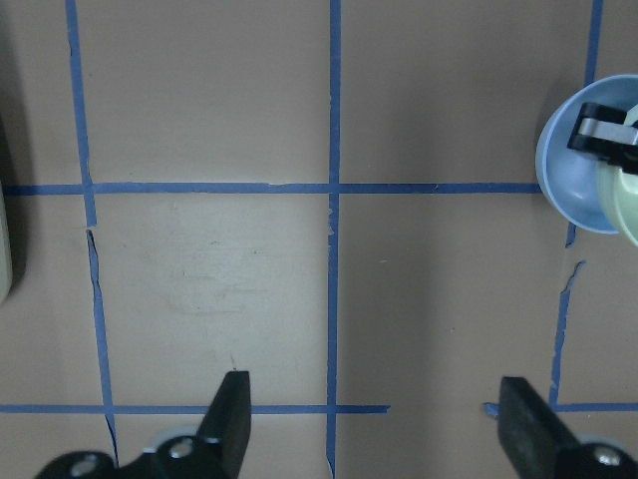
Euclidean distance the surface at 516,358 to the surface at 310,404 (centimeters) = 22
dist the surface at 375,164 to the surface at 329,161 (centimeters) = 4
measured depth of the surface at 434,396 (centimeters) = 50
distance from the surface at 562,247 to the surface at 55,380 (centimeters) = 55
